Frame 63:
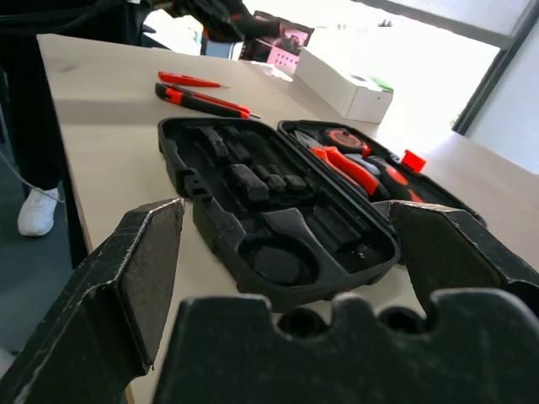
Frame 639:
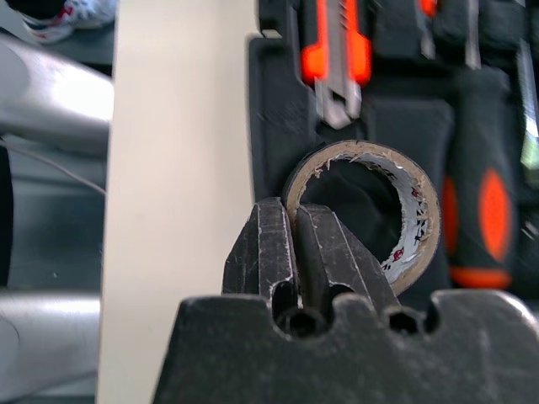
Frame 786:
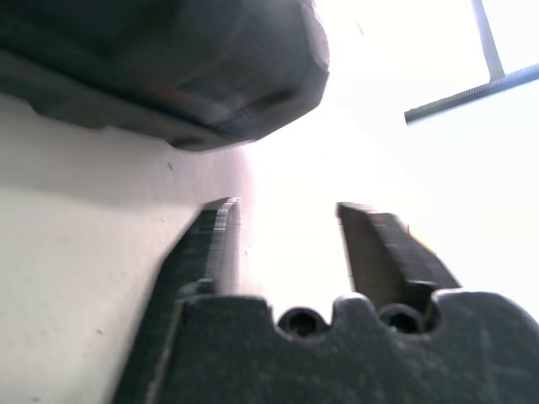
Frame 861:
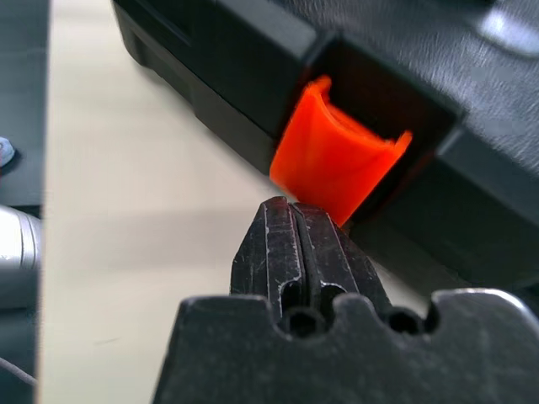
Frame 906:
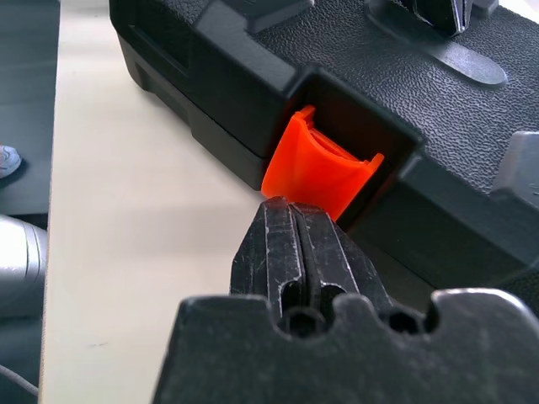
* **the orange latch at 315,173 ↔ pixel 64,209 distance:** 9.6 centimetres
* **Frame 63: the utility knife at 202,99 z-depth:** 46.2 centimetres
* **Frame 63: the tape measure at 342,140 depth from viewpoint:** 44.9 centimetres
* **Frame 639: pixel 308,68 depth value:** 13.5 centimetres
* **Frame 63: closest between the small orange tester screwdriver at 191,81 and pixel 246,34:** pixel 246,34
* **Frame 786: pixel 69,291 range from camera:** 8.4 centimetres
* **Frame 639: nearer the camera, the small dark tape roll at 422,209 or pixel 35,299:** the small dark tape roll at 422,209
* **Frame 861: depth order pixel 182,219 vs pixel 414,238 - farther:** pixel 182,219
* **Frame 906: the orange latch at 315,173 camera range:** 9.2 centimetres
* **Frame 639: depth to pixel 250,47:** 13.5 centimetres
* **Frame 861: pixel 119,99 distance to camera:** 14.2 centimetres
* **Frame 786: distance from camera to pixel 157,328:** 6.6 centimetres
